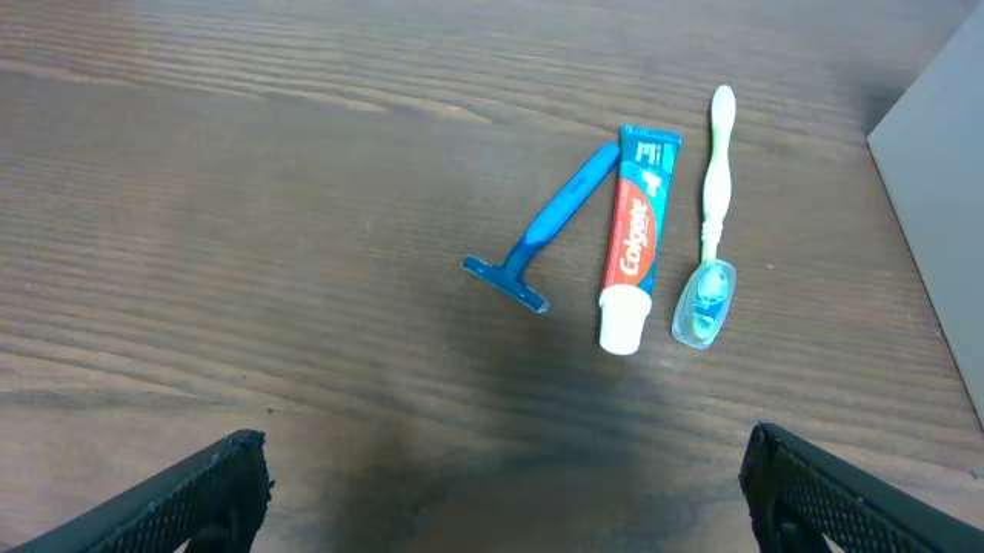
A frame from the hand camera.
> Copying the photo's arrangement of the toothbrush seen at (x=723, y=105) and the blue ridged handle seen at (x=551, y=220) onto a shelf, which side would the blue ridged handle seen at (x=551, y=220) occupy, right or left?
left
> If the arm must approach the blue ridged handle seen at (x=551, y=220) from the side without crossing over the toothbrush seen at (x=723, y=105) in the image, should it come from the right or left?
left
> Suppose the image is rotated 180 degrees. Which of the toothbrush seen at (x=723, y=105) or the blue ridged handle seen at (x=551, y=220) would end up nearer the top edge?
the blue ridged handle
